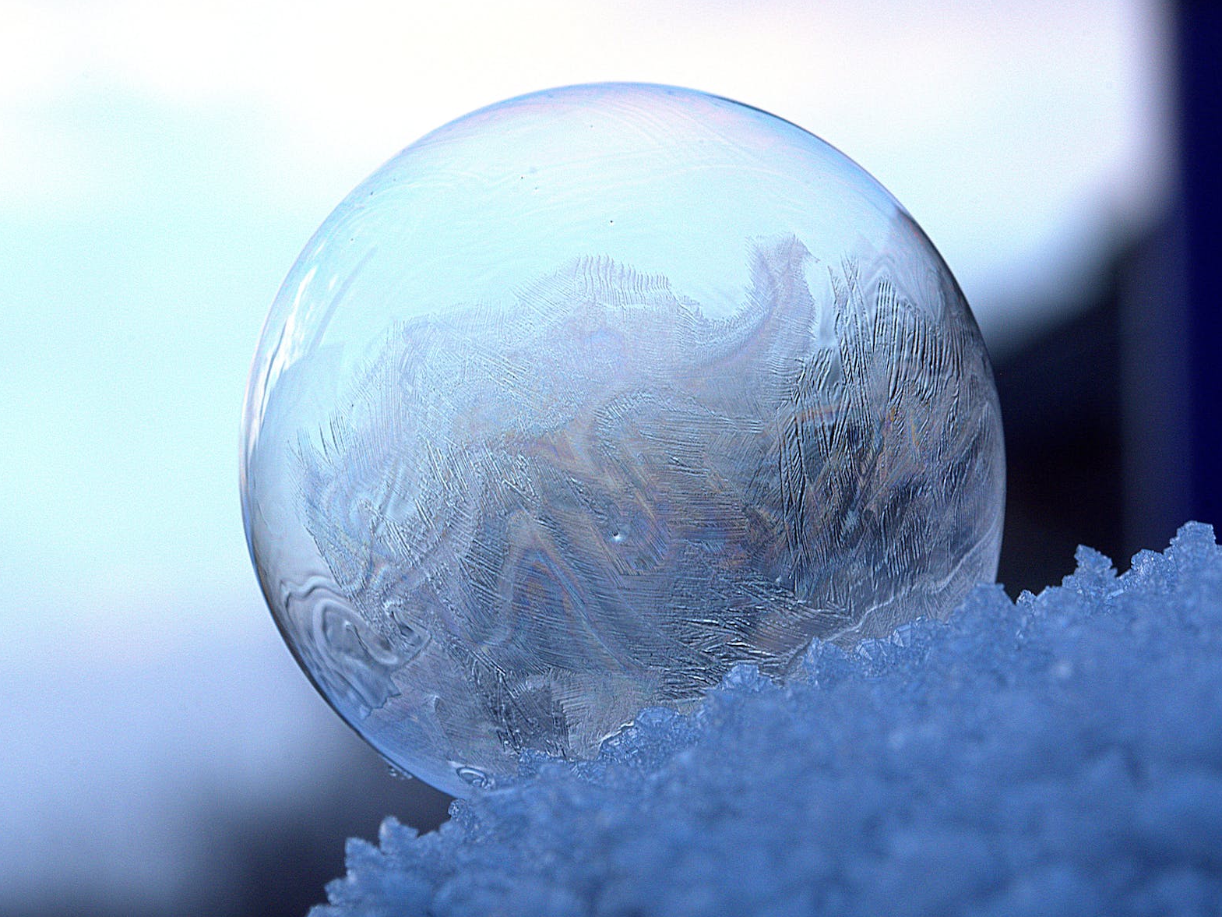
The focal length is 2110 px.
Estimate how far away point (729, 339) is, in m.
0.149
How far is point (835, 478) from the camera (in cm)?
15.1
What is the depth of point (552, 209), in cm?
15.1
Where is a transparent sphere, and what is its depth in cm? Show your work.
Position in the image: (606, 424)
Edges: (255, 547), (963, 301)
Apparent span = sqrt((963 - 255)**2 + (547 - 301)**2) = 750 px
Real span ~ 5.4 cm
Depth = focal length * real span / apparent span = 2110 * 5.4 / 750 = 15.2 cm
